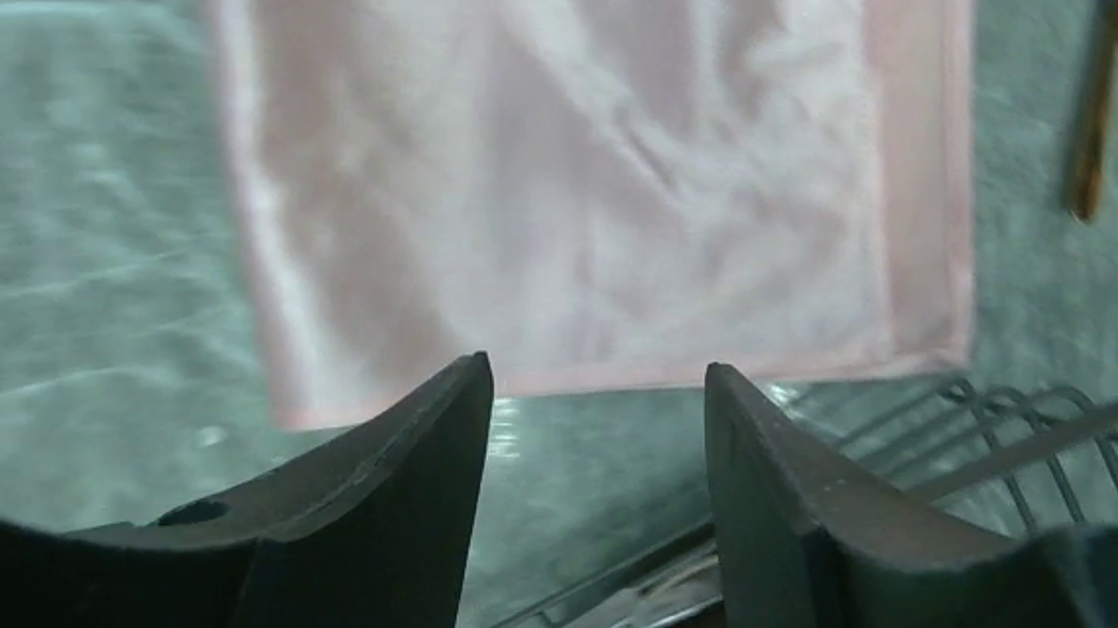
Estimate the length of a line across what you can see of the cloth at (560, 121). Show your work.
Real span ≈ 25.8 cm
Edge pixels: (221, 121), (967, 121)
Span in pixels = 967 − 221 = 746 px
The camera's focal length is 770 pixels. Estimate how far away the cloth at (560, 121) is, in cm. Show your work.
Depth = focal length × real span ÷ span in pixels = 770 × 25.8 ÷ 746 = 26.6 cm
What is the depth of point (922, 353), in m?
0.290
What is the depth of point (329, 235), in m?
0.266
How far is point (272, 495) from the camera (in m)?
0.083
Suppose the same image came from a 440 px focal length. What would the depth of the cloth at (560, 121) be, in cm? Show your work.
Depth = focal length × real span ÷ span in pixels = 440 × 25.8 ÷ 746 = 15.2 cm
